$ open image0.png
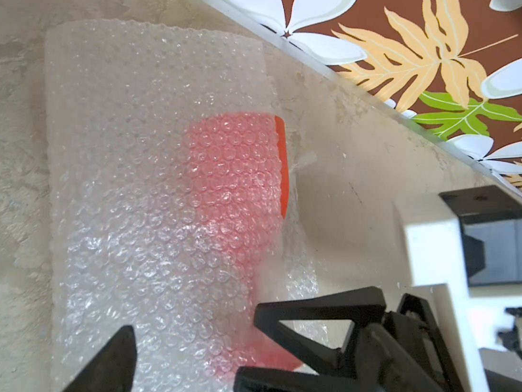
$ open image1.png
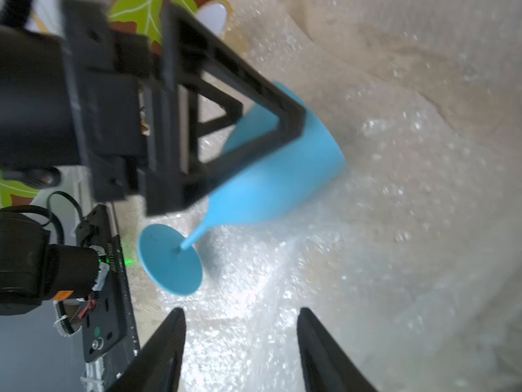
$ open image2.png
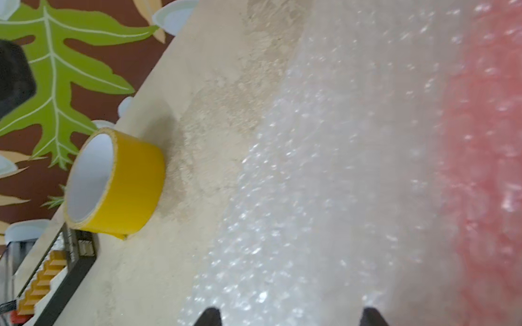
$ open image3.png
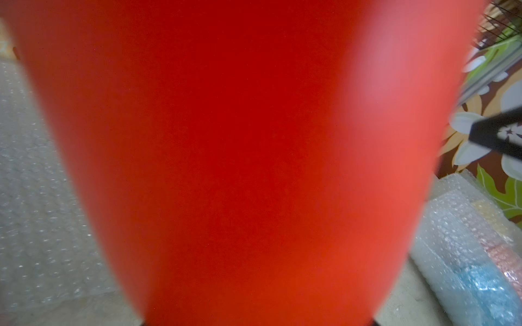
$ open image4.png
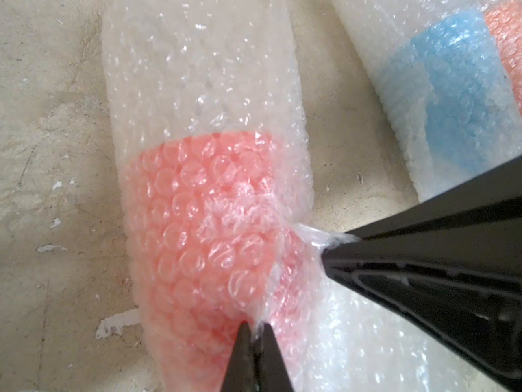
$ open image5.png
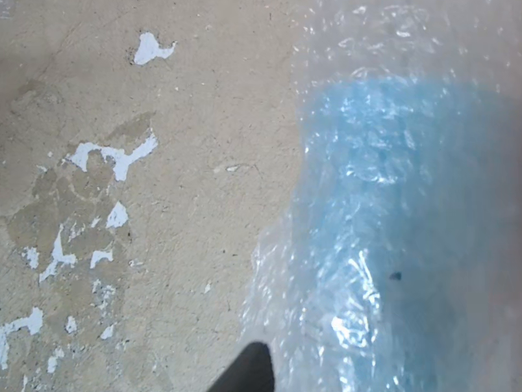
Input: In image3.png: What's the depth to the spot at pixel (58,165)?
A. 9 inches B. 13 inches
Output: A.
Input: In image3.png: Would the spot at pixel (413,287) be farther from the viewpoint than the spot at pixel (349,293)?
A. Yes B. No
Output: A.
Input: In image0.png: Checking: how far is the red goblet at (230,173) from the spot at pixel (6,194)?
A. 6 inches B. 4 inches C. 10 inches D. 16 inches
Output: A.
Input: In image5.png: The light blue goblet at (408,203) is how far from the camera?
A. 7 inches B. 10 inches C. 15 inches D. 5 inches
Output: D.
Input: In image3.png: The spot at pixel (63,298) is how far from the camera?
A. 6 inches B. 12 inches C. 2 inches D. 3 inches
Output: A.
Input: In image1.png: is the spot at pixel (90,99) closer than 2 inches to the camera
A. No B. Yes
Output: A.
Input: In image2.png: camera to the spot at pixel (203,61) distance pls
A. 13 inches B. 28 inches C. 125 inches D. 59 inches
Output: A.
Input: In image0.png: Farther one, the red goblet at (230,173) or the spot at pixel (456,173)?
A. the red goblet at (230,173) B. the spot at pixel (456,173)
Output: B.
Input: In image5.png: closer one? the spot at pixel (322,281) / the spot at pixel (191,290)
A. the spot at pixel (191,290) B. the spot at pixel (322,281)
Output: B.
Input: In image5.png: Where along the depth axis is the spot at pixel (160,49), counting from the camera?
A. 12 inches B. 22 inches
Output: A.
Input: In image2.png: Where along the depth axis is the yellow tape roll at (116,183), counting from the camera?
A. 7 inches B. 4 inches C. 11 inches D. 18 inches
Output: C.
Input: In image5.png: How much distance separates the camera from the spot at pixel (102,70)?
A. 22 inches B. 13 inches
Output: B.
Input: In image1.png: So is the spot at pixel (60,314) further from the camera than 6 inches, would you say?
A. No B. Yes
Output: B.
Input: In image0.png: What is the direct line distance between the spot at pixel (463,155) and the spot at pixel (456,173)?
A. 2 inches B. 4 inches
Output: B.
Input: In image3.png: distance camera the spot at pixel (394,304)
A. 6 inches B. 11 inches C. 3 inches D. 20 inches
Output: B.
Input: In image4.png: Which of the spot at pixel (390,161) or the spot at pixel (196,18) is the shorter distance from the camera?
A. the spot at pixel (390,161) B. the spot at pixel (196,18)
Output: B.
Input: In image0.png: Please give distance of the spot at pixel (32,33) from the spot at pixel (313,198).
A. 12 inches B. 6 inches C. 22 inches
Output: A.
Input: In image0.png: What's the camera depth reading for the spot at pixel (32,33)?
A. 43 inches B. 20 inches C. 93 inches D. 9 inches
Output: D.
